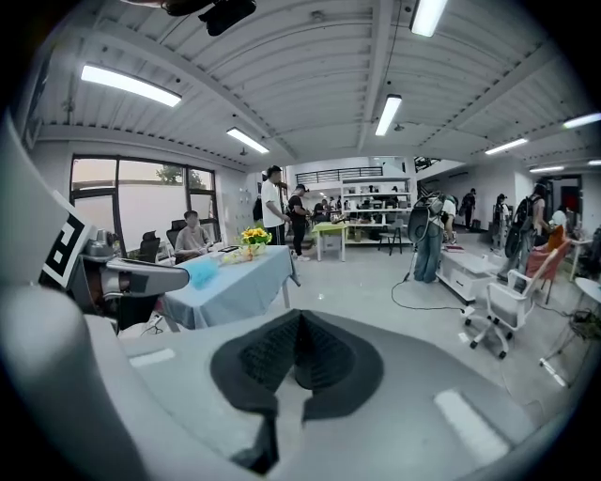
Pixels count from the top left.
**Question:** Roughly how much farther back than point (398, 317) is point (226, 207)?
**Answer:** ~8.6 feet.

**Question:** does point (417, 298) sit closer to the lens than point (385, 286) does
Write 1 for yes and 0 for no.
**Answer:** 1

**Question:** Can you tell how far point (378, 128) is from the camera?
**Answer:** ~6.5 feet.

